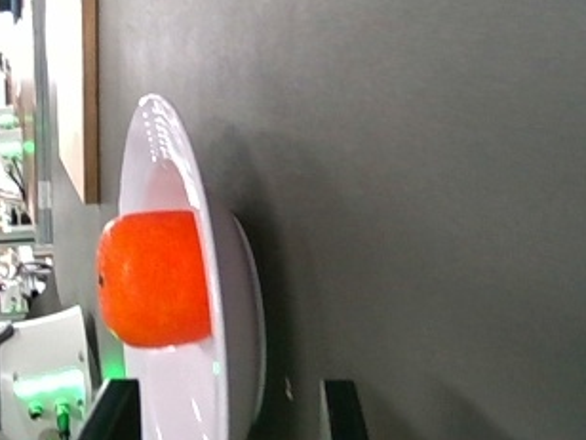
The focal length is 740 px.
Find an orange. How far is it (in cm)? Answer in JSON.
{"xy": [151, 261], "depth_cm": 32.0}
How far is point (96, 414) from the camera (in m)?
0.142
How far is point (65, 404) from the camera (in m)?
0.868
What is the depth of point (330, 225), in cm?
25.2
